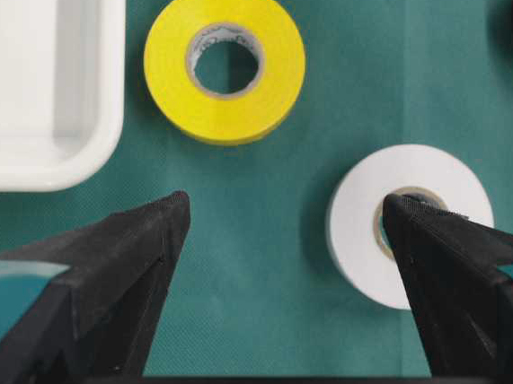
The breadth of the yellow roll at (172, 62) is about 0.075 m.
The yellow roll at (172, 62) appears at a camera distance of 0.260 m.
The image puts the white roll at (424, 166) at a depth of 0.263 m.
